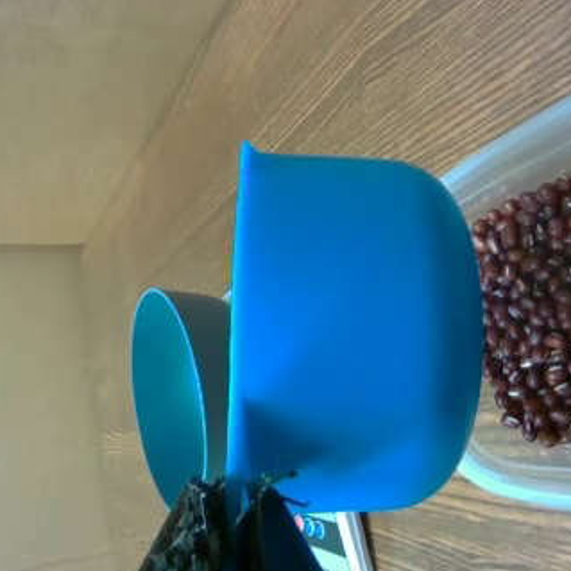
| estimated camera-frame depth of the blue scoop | 93 millimeters. |
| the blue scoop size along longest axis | 63 millimeters. |
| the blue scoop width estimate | 43 millimeters. |
